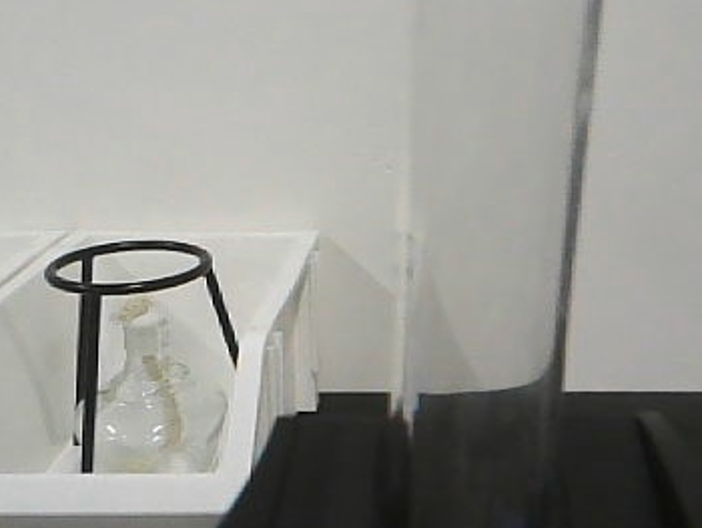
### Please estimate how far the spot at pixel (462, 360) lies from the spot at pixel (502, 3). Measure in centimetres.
3.6

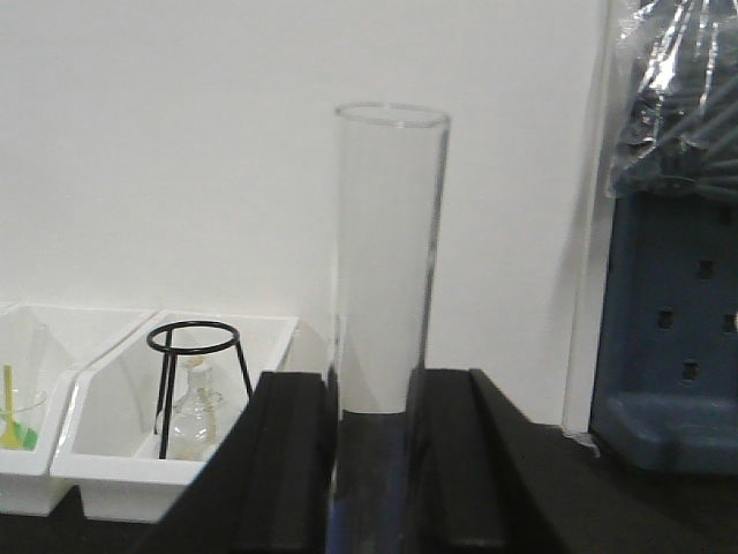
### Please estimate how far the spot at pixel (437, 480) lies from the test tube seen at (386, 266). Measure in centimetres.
3.7

